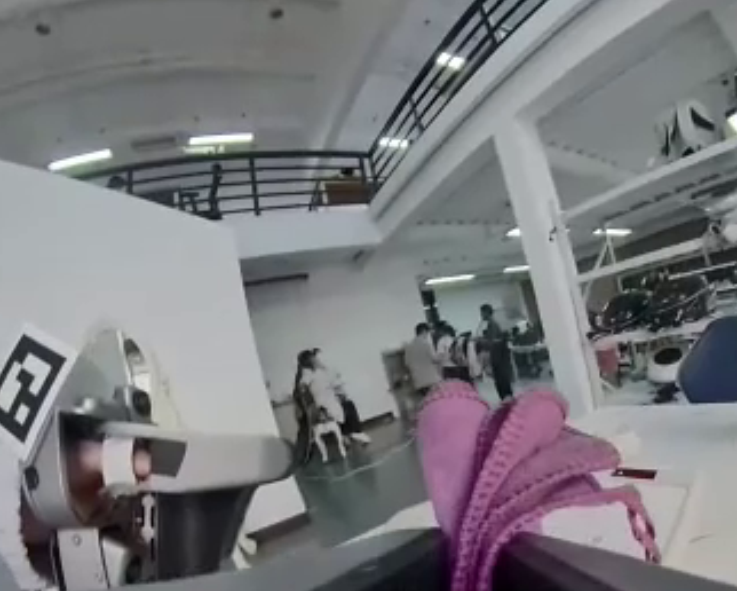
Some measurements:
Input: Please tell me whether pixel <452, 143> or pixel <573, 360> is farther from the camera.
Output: Pixel <452, 143>, I'd say.
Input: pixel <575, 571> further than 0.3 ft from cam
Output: No
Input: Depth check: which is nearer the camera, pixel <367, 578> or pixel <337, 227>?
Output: Pixel <367, 578> is nearer the lens.
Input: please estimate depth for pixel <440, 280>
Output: The depth is 16.4 ft.
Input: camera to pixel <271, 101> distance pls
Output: Close to 21.1 ft.
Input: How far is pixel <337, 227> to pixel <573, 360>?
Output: Estimated: 10.5 ft.
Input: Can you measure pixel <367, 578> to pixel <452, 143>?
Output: The distance is about 10.3 ft.
